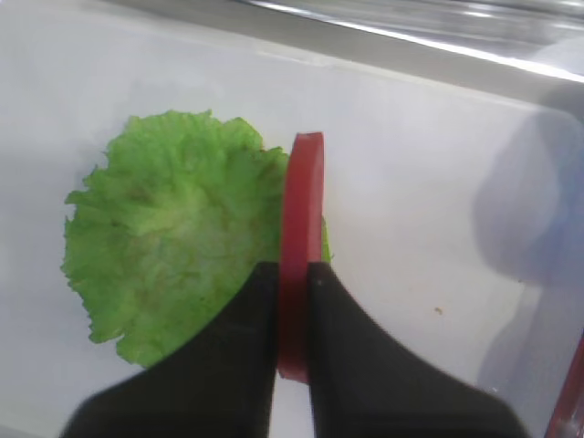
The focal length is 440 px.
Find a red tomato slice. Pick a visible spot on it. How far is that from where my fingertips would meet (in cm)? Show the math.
Where the fingertips would meet: pixel (292, 296), depth ≈ 12.2 cm
Red tomato slice: pixel (303, 192), depth ≈ 11.5 cm
Ahead = object depth - fingertip depth = 11.5 - 12.2 = -0.7 cm
Right of the fingertips ≈ 0.3 cm
Down from the fingertips ≈ -2.9 cm
Distance = √(ahead² + right² + down²) = √((-0.7)² + 0.3² + (-2.9)²) = 3.0 cm
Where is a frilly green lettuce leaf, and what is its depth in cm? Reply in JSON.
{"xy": [174, 265], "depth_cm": 22.9}
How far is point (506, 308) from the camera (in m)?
0.217
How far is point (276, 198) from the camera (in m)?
0.215
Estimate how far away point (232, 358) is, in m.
0.071
